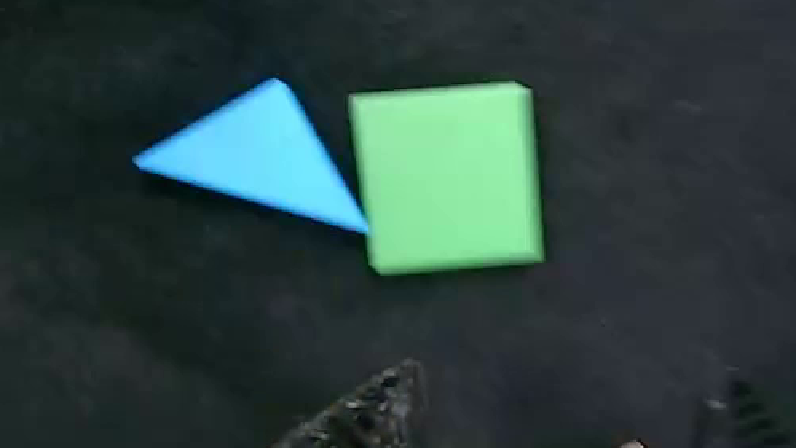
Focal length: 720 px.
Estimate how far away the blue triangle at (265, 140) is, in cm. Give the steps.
Physical size: about 2.6 cm
Opposite edges: (248, 200), (283, 82)
Size in pixels = sqrt((283 - 248)^2 + (200 - 82)^2) = 123 px
Distance = focal length * physical size / size in pixels = 720 * 2.6 / 123 = 15.2 cm
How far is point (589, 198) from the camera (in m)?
0.161
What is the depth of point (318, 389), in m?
0.163
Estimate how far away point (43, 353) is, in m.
0.156
